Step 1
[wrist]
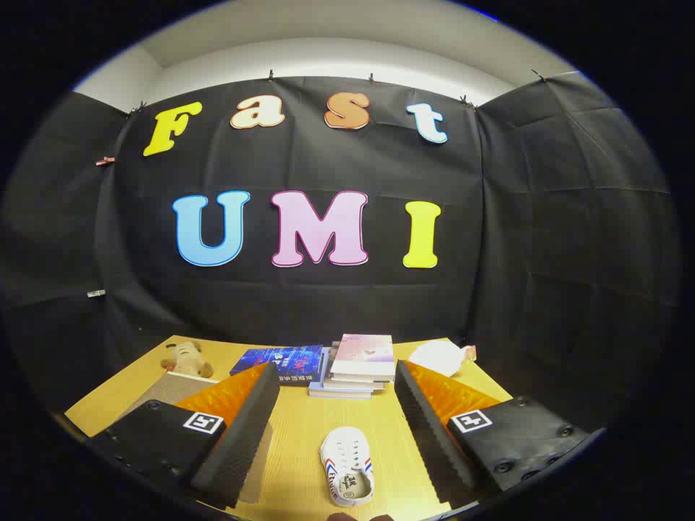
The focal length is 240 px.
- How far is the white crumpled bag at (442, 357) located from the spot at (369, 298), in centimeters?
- 43.7 centimeters.
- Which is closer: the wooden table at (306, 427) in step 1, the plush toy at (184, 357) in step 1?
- The wooden table.
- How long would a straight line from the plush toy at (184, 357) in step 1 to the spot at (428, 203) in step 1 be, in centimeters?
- 112.6 centimeters.
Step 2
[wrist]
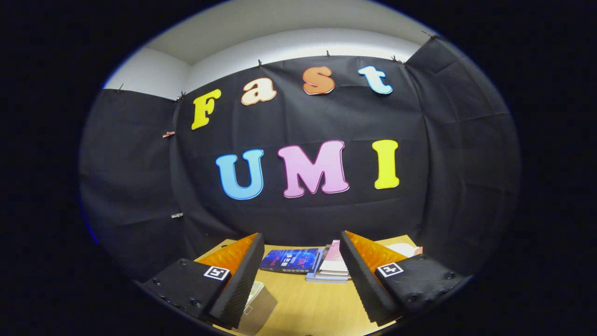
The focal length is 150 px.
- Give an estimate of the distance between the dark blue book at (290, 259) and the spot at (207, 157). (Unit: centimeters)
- 91.8 centimeters.
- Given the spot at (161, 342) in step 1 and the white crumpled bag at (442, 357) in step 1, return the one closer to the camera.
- The white crumpled bag at (442, 357) in step 1.
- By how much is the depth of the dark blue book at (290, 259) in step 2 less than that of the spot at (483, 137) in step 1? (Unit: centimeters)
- 37.3 centimeters.
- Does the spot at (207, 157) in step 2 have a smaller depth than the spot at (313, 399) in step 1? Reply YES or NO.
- NO.
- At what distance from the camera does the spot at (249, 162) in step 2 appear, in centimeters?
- 89.1 centimeters.
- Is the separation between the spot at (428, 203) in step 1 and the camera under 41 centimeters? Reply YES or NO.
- NO.
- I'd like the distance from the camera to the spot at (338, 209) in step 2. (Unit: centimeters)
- 83.3 centimeters.
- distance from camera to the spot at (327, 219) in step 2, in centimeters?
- 84.3 centimeters.
